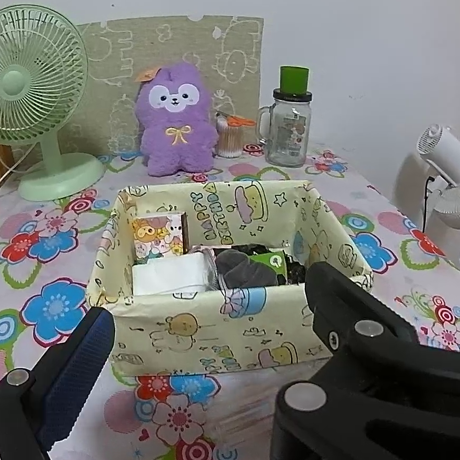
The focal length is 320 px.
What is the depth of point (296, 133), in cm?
56.9
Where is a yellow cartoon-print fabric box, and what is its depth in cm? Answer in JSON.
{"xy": [235, 330], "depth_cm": 21.0}
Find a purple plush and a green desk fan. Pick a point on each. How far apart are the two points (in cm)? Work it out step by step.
Purple plush: at (173, 105), depth ~ 53.7 cm
Green desk fan: at (21, 66), depth ~ 33.1 cm
Gap in the image plane ~ 18.1 cm
Depth gap = 53.7 - 33.1 = 20.6 cm
Distance = sqrt(gap in the image plane**2 + depth gap**2) = sqrt(18.1**2 + 20.6**2) = 27.4 cm
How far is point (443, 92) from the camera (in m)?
0.735
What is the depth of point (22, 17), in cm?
30.4
